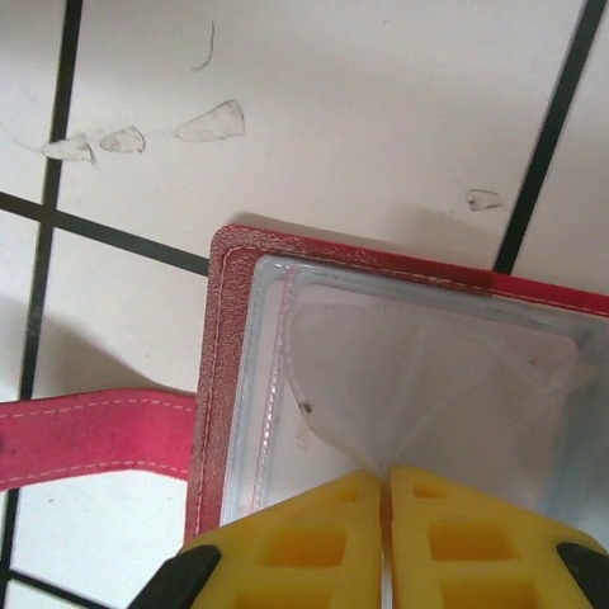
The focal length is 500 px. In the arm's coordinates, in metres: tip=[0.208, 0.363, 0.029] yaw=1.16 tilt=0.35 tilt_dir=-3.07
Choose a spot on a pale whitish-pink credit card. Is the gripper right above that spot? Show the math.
Pale whitish-pink credit card: at (270, 425)
Going straight down, the gripper lands at: (395, 465)
Error right in the picture ≈ -0.027 m
Error up in the picture ≈ 0.007 m
Picture right, in the arm's axes = (cos(yaw), sin(yaw)) = (cos(1.16), sin(1.16)) = (0.399, 0.917)
Picture up, in the arm's axes = (-sin(yaw), cos(yaw)) = (-0.917, 0.399)
Move = error right × picture right + error up × picture up = -0.027 × (0.399, 0.917) + 0.007 × (-0.917, 0.399) = (-0.017, -0.022) m
New position = tip + move = (0.208, 0.363) + (-0.017, -0.022) = (0.191, 0.341) m
Length of the move = √((-0.017)² + (-0.022)²) = 0.028 m
Lined up (within 0.02 m)? 0.028 ≥ 0.02, so no
